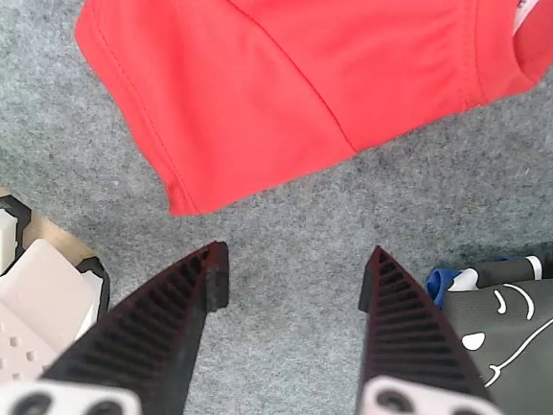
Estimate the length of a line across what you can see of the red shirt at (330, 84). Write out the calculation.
Physical span: about 19.4 cm
Endpoints: (105, 84), (532, 84)
Span in the image = 532 - 105 = 427 px
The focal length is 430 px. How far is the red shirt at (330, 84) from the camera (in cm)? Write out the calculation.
Depth = focal length * physical span / span in the image = 430 * 19.4 / 427 = 19.5 cm
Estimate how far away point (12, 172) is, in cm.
21.8
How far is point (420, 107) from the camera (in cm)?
20.6
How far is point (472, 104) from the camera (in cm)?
20.4
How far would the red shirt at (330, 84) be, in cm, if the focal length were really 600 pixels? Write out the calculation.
Depth = focal length * physical span / span in the image = 600 * 19.4 / 427 = 27.3 cm
